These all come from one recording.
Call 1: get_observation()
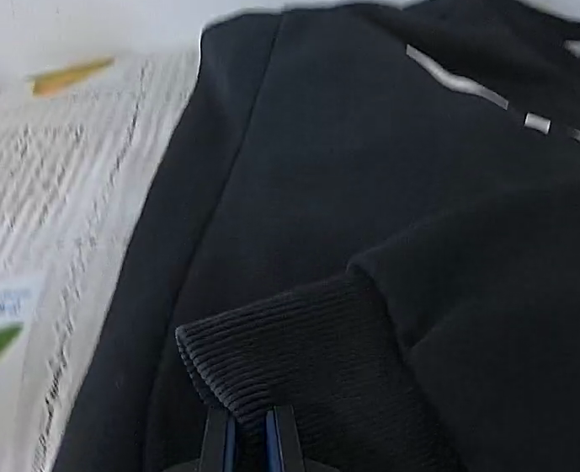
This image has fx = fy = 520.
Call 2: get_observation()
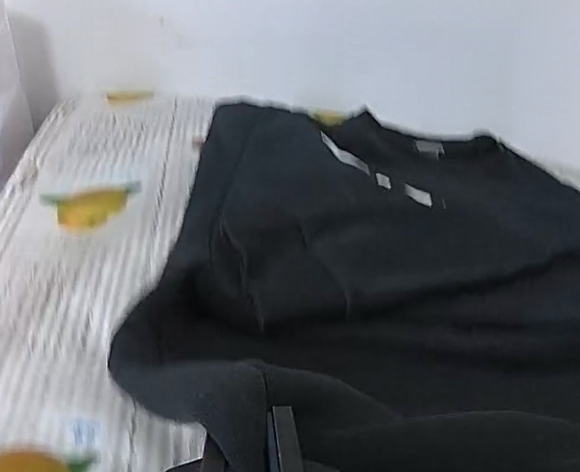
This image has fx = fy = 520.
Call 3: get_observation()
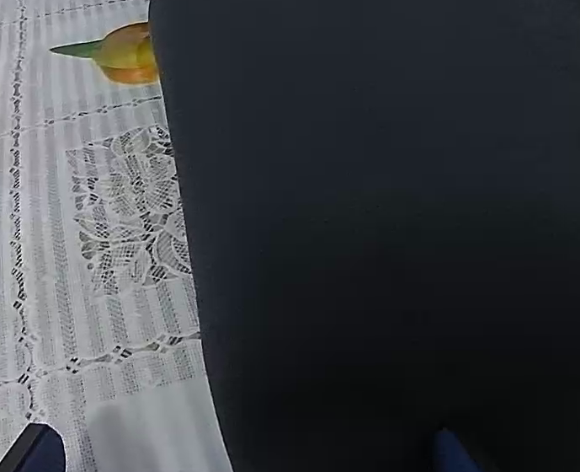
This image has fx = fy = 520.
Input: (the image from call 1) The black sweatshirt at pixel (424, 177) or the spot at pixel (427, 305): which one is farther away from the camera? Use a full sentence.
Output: Out of the black sweatshirt at pixel (424, 177) and the spot at pixel (427, 305), the one further from the camera is the black sweatshirt at pixel (424, 177).
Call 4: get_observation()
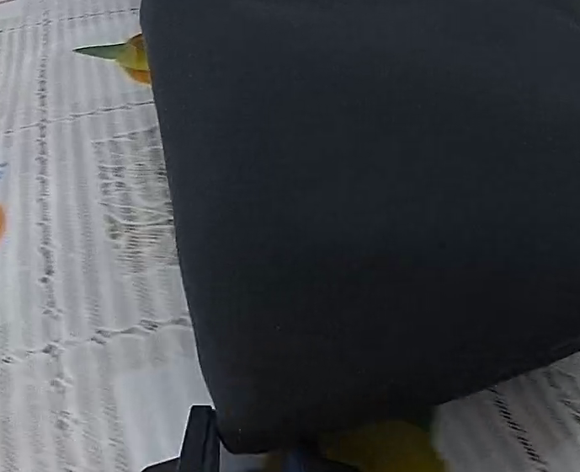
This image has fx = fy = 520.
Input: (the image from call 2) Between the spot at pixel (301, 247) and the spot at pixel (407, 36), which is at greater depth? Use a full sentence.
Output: Between the spot at pixel (301, 247) and the spot at pixel (407, 36), the greater distance from the camera belongs to the spot at pixel (407, 36).
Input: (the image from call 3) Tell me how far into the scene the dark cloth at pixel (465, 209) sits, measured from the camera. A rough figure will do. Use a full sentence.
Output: From the lens, the dark cloth at pixel (465, 209) is about 11 centimeters away.
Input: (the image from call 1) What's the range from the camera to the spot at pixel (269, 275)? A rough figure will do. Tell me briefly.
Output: The spot at pixel (269, 275) sits 15 centimeters from the camera.
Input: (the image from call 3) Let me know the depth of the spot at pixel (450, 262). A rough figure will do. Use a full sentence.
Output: Looking through the camera, the spot at pixel (450, 262) is about 10 centimeters away.
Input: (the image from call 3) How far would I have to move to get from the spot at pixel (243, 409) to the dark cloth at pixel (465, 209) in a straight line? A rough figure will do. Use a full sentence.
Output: In the real scene, the spot at pixel (243, 409) and the dark cloth at pixel (465, 209) are separated by 6 centimeters, point to point.
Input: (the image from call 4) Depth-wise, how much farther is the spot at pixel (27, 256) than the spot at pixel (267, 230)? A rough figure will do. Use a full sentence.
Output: Depth-wise, the spot at pixel (27, 256) exceeds the spot at pixel (267, 230) by 4 centimeters.
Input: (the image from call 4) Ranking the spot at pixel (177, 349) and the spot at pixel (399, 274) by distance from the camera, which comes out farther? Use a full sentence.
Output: Between the spot at pixel (177, 349) and the spot at pixel (399, 274), the one lying at greater depth is the spot at pixel (177, 349).
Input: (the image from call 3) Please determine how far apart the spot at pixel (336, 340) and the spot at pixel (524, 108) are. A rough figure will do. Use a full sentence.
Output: A string stretched from the spot at pixel (336, 340) to the spot at pixel (524, 108) would measure 8 centimeters.
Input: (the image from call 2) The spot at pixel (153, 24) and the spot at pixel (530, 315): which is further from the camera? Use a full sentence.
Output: Between the spot at pixel (153, 24) and the spot at pixel (530, 315), the greater distance from the camera belongs to the spot at pixel (153, 24).
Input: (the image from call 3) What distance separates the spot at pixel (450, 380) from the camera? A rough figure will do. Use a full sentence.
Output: The spot at pixel (450, 380) has a depth from the camera of 10 centimeters.
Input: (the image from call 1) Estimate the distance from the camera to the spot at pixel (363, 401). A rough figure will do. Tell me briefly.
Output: The depth of the spot at pixel (363, 401) is 12 centimeters.
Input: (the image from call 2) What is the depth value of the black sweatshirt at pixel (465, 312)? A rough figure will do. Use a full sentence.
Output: The black sweatshirt at pixel (465, 312) sits 34 centimeters from the camera.
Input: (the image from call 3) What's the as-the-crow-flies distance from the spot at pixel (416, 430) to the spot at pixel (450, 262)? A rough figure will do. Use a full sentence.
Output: The distance of the spot at pixel (416, 430) from the spot at pixel (450, 262) is about 3 centimeters.
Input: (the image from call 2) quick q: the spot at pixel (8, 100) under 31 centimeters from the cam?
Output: No
